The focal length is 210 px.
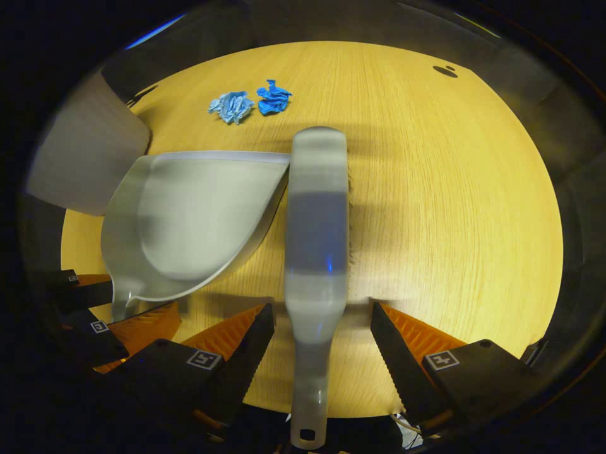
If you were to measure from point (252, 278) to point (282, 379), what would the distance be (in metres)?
0.12

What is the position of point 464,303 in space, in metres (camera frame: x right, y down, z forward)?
(0.147, 0.080, 0.129)

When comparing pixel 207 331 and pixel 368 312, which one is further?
pixel 368 312

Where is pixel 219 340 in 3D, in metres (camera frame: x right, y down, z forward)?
(-0.047, 0.069, 0.087)

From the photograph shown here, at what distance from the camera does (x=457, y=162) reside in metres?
0.16

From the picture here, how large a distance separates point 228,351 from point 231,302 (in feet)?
0.31

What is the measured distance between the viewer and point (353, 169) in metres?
0.18

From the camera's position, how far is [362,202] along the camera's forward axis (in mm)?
167

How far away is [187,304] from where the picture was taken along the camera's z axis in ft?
0.57

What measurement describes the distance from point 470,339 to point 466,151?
0.23 metres

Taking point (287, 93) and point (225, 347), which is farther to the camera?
point (287, 93)

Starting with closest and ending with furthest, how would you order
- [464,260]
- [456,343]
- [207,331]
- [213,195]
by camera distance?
1. [456,343]
2. [207,331]
3. [464,260]
4. [213,195]

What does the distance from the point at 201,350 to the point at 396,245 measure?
0.16 metres

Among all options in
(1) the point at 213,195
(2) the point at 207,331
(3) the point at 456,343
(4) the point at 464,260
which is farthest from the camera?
(1) the point at 213,195

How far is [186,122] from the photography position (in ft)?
0.79

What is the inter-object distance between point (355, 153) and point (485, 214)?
15.2cm

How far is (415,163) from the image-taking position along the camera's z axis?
0.17 meters

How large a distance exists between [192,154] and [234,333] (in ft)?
0.75

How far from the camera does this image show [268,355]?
0.15 m

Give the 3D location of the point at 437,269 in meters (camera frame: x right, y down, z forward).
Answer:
(0.115, 0.041, 0.142)

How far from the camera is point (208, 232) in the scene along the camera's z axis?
0.18m

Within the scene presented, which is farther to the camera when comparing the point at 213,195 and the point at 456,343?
the point at 213,195

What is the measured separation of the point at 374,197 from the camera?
0.547 feet
